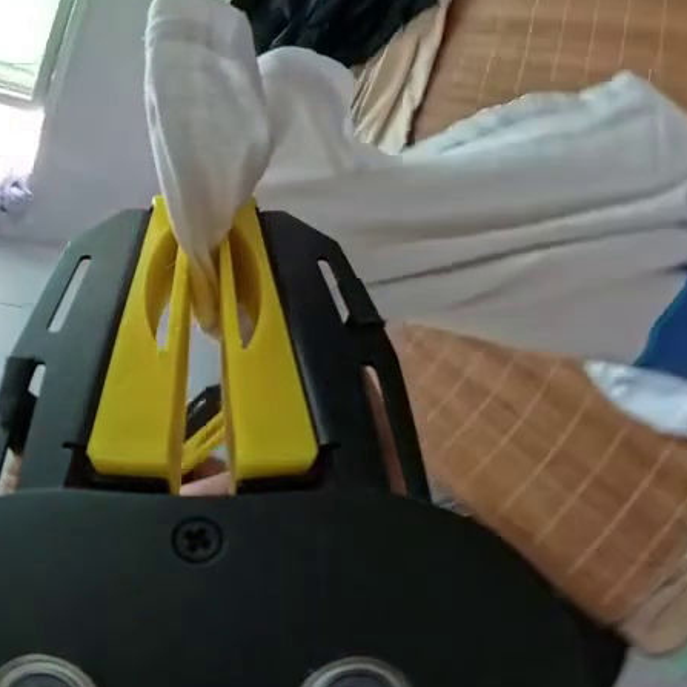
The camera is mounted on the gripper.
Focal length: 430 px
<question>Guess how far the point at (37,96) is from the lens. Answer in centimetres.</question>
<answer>roughly 131.5 centimetres</answer>
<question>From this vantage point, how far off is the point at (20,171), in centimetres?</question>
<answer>roughly 147.6 centimetres</answer>
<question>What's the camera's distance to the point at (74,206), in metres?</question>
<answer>roughly 1.703 metres</answer>
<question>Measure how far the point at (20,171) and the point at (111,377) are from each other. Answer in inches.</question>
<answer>roughly 85.0 inches</answer>
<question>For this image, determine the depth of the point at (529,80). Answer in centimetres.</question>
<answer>roughly 56.9 centimetres</answer>
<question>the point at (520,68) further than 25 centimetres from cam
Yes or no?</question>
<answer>yes</answer>
